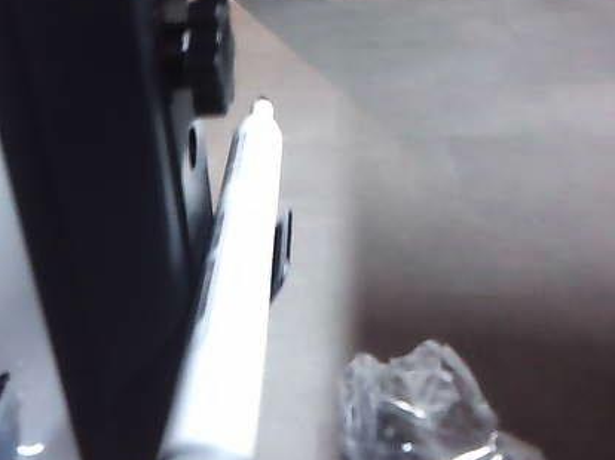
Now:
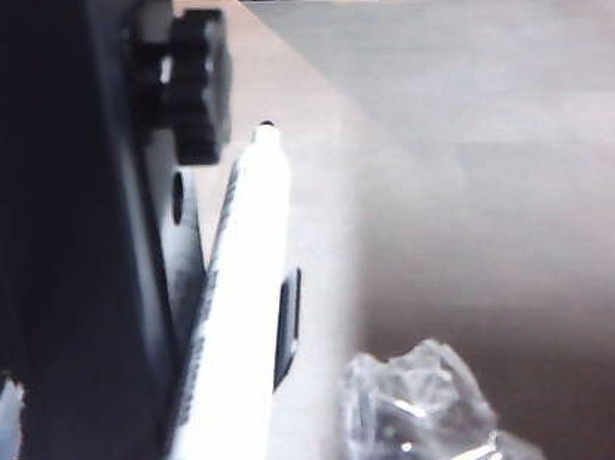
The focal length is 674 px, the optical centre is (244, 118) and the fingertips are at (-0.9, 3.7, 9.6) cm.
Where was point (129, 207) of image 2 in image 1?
[159, 148]
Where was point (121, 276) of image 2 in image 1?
[150, 202]
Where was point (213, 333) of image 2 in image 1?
[221, 258]
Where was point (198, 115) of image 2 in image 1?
[210, 76]
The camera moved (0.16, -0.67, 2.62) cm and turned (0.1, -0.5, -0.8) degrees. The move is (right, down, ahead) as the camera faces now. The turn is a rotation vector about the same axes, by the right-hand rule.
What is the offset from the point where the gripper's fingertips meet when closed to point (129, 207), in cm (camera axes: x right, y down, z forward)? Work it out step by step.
In image 1: (159, 148)
Lens distortion: small
Without the rotation = (159, 148) rotated by (-0.1, 0.5, 0.8) degrees = (165, 148)
Shift in y = 148 - 207 = -59 px
Pixels from centre = 148 - 118 = 30 px
Depth = (focal length * move down - pixels from centre * move ahead) / shift = (674 * (-0.67) - 30 * 2.62) / (-59) = (-451.58 - 78.6) / (-59) = -530.18 / (-59) = 9.0 cm
Right of the camera = (x - centre x) * depth / focal length = (129 - 244) * 9.0 / 674 = -1.5 cm
Down from the camera = (y - centre y) * depth / focal length = (207 - 118) * 9.0 / 674 = 1.2 cm
From the fingertips = (right, down, depth) - fingertips = (-1.5, 1.2, 9.0) - (-0.9, 3.7, 9.6) = (-0.6, -2.5, -0.6) cm
Between the fingers? no
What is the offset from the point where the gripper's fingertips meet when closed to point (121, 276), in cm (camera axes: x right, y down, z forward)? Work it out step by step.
In image 1: (150, 202)
Lens distortion: small
Without the rotation = (150, 202) rotated by (-0.1, 0.5, 0.8) degrees = (155, 202)
Shift in y = 202 - 276 = -74 px
Pixels from centre = 202 - 118 = 84 px
Depth = (focal length * move down - pixels from centre * move ahead) / shift = (674 * (-0.67) - 84 * 2.62) / (-74) = (-451.58 - 220.08) / (-74) = -671.66 / (-74) = 9.1 cm
Right of the camera = (x - centre x) * depth / focal length = (121 - 244) * 9.1 / 674 = -1.7 cm
Down from the camera = (y - centre y) * depth / focal length = (276 - 118) * 9.1 / 674 = 2.1 cm
From the fingertips = (right, down, depth) - fingertips = (-1.7, 2.1, 9.1) - (-0.9, 3.7, 9.6) = (-0.8, -1.6, -0.5) cm
Between the fingers? maybe
